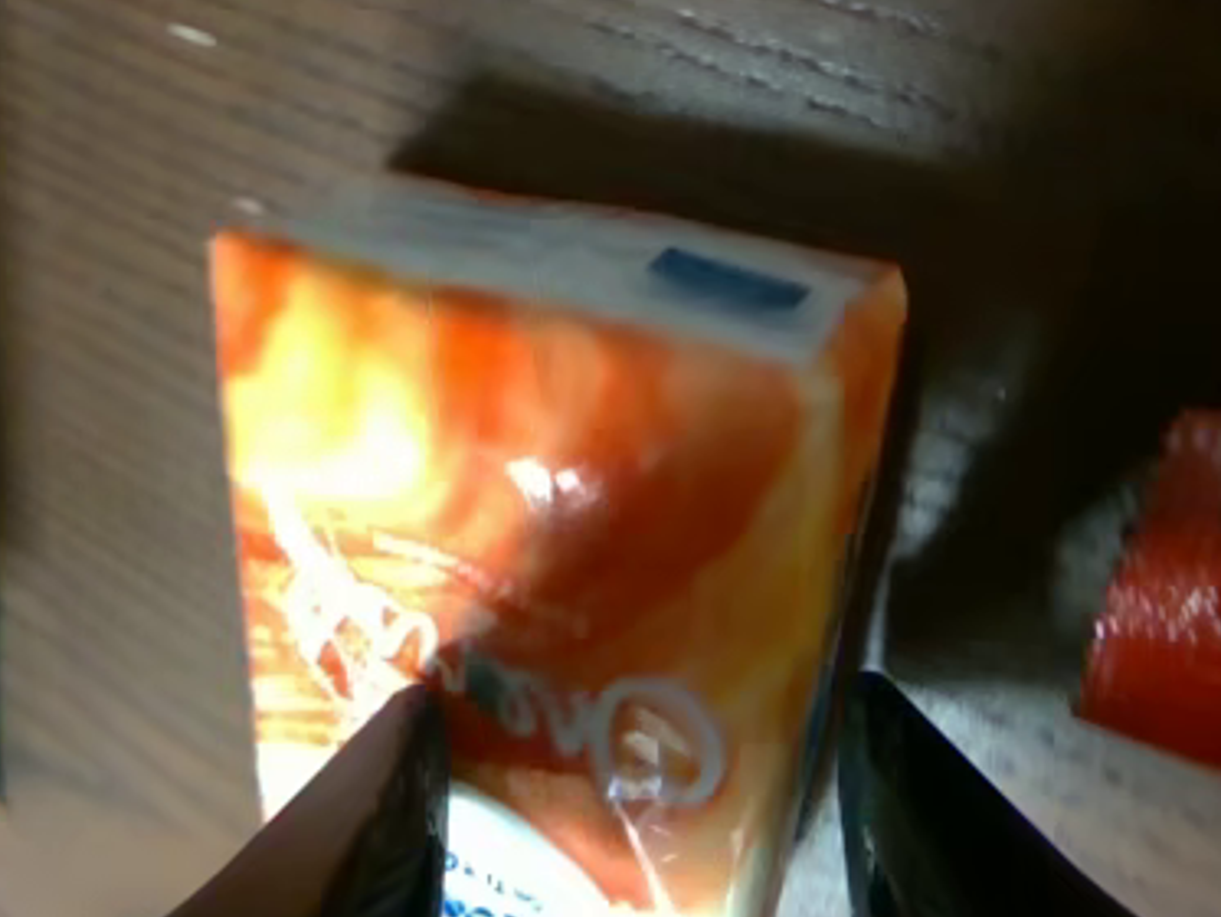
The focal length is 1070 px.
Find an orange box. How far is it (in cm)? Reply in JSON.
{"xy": [558, 391], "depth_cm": 7.5}
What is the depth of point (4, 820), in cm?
19.8
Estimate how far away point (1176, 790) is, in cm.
9.3
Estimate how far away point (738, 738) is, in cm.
8.1
